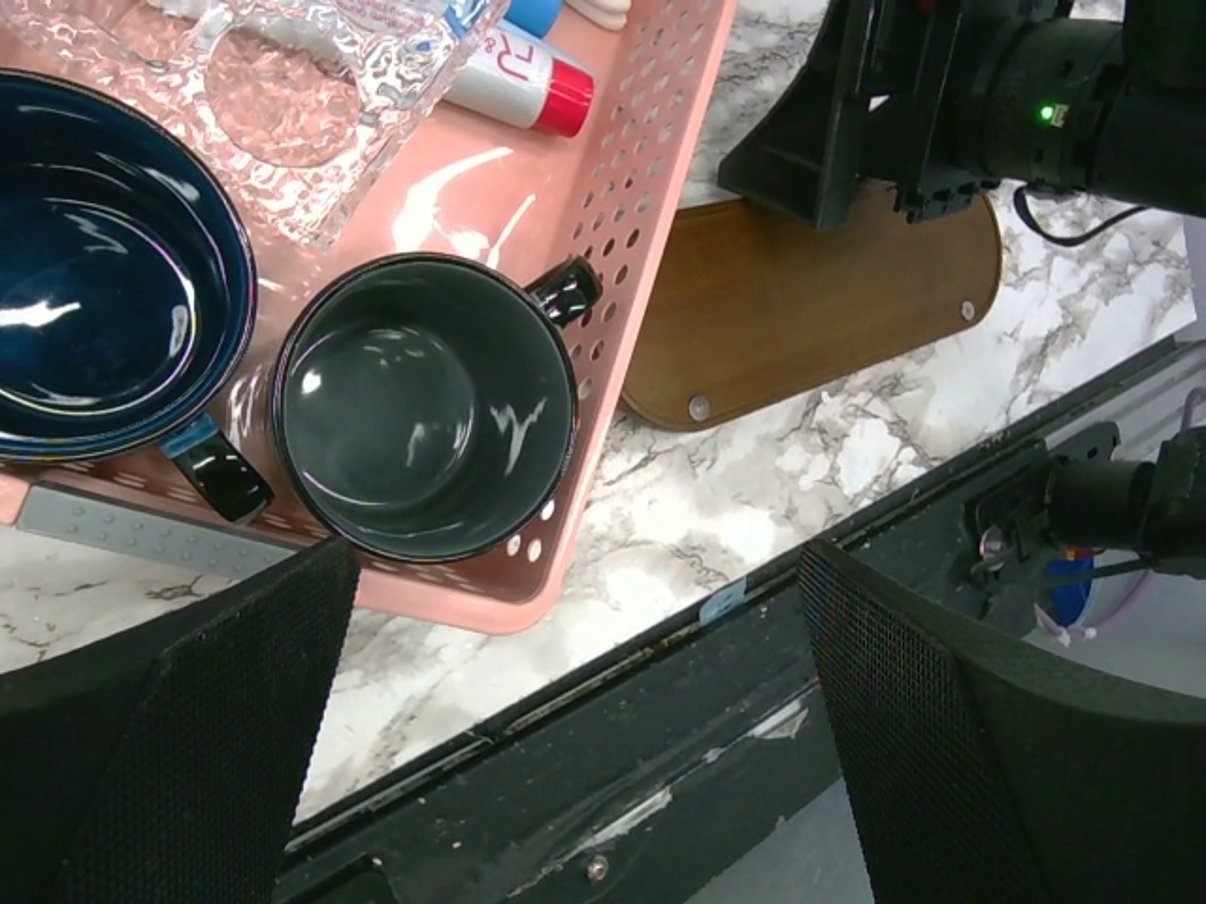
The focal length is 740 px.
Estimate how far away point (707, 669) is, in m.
0.385
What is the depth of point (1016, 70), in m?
0.267
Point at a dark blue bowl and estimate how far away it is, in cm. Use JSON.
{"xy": [127, 268], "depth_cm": 23.7}
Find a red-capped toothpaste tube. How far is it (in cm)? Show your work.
Location: (517, 83)
Opposite edges: (507, 123), (548, 49)
Apparent size = √((548 - 507)² + (123 - 49)²) = 85 px
Actual size ≈ 3.2 cm
Distance = focal length × actual size / apparent size = 740 × 3.2 / 85 = 27.9 cm
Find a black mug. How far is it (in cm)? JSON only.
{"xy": [424, 390], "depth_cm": 28.8}
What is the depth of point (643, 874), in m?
0.361
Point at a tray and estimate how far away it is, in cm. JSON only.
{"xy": [492, 193], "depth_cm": 31.7}
